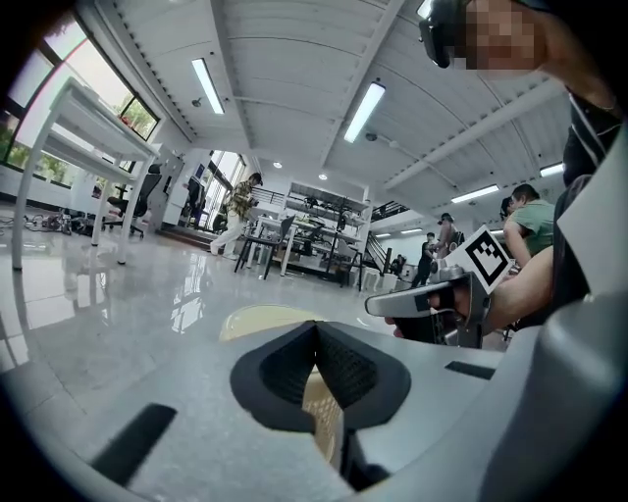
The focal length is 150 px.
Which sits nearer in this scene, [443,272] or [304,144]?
[443,272]

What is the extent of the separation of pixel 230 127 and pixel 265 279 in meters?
3.81

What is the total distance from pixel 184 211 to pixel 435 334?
521.1cm

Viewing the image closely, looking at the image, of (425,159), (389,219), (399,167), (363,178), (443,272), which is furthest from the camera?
(389,219)

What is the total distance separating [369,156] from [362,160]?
0.23 metres

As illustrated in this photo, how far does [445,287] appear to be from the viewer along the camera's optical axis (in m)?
0.13

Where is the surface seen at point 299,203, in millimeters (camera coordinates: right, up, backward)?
(-280, 947, -3057)

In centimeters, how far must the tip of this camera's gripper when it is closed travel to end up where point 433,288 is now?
12.8

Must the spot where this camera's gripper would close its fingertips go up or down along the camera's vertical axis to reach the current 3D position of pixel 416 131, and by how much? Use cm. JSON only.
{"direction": "up", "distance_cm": 212.8}

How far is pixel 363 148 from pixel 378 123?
76.2cm

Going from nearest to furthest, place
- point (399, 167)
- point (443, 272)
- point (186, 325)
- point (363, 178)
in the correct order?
point (443, 272) → point (186, 325) → point (399, 167) → point (363, 178)

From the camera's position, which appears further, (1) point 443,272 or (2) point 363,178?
(2) point 363,178

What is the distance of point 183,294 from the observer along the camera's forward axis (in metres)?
0.64

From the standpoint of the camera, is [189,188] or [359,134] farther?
[189,188]

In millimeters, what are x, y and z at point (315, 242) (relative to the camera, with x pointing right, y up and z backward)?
(52, 115, -3162)

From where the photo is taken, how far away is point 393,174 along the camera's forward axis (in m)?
3.33

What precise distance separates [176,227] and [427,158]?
19.475ft

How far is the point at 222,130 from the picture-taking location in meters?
2.86

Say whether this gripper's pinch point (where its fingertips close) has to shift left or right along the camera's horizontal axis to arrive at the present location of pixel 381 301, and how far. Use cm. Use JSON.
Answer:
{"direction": "right", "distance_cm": 7.1}

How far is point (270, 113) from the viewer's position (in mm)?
2300

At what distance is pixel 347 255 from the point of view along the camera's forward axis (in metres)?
2.40

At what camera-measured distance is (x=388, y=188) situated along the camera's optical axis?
379.3 cm

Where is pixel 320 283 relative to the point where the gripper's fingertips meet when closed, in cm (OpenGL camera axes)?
(10.5, -49.9, -212.8)

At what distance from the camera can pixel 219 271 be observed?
140.2cm

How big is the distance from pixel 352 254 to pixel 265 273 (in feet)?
4.63

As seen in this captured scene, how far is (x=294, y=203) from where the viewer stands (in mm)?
3118

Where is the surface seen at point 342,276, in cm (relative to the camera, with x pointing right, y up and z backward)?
(58.1, -56.4, -281.5)
